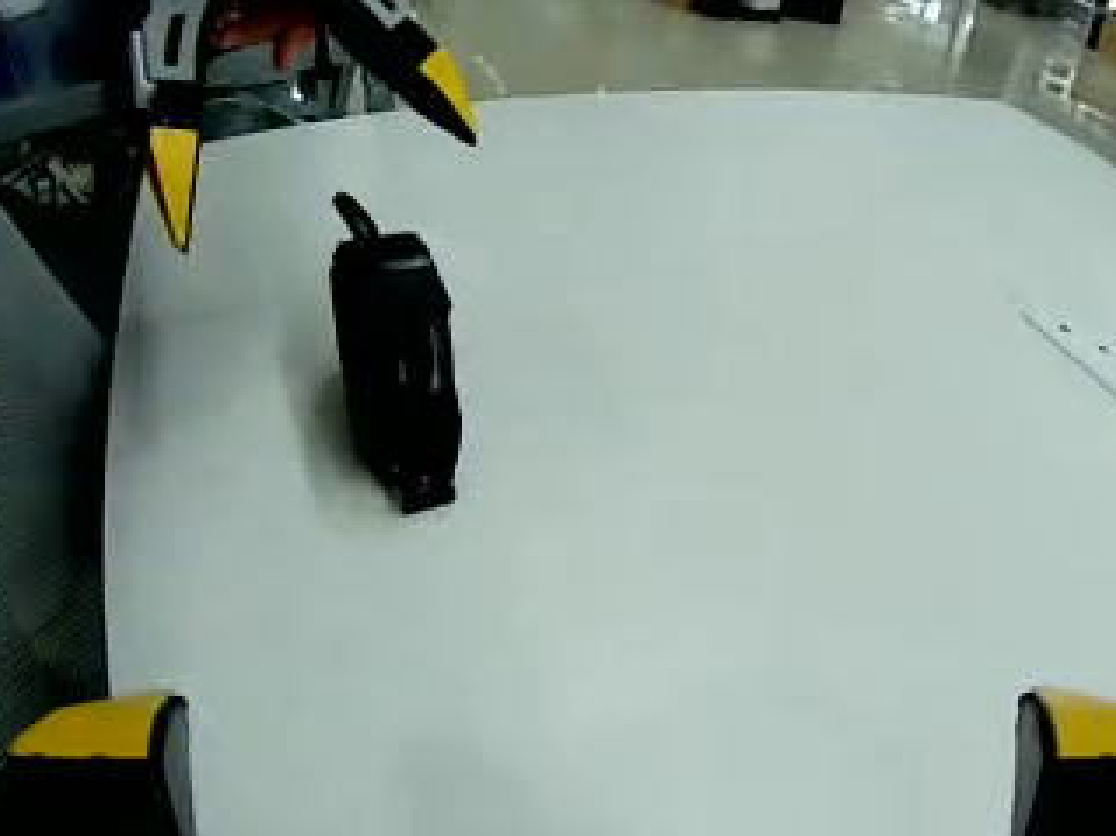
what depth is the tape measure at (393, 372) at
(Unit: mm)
Around 277mm.
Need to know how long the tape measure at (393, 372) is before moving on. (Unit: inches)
4.6in.
